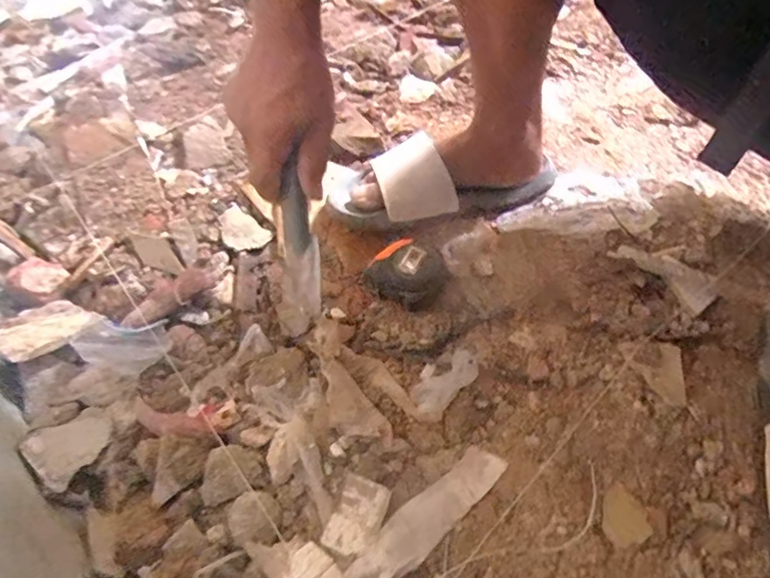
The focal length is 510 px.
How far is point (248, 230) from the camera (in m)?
0.589
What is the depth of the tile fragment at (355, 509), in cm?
38.3
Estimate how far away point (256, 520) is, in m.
0.381
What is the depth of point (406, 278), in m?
0.501
